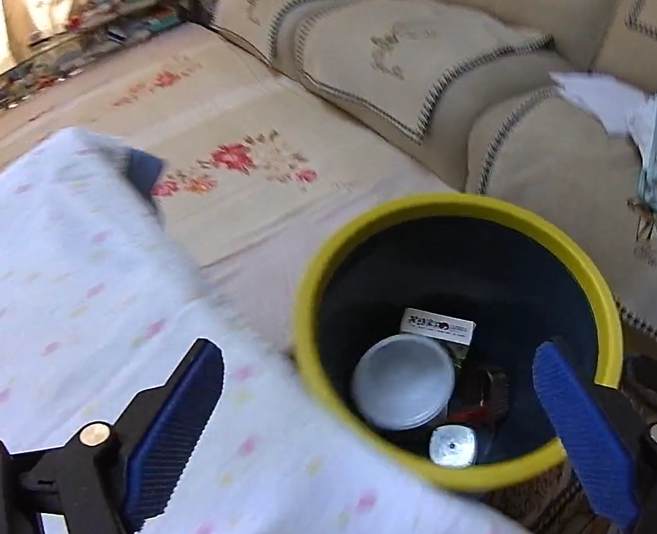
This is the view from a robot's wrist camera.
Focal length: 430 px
> In terms of depth, which comes first from the camera: the spot at pixel <259, 276> or the small printed box? Answer in a sentence. If it isn't there, say 'not visible'.
That's the small printed box.
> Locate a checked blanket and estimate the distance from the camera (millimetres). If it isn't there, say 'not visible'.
not visible
> Give a pixel on a white plastic lid, and its distance along the optical axis in millimetres. If it isn't there, say 'not visible'.
<402, 388>, 382 millimetres
> Which one's nearer, the white cloth located at <30, 332> or the spot at pixel <481, 367>? Answer in a sentence. If it isn't there, say 'not visible'.
The white cloth located at <30, 332> is the nearer one.
> I want to know how far the spot at pixel <158, 442> is from the camera. Tell me briefly.
About 78 millimetres.
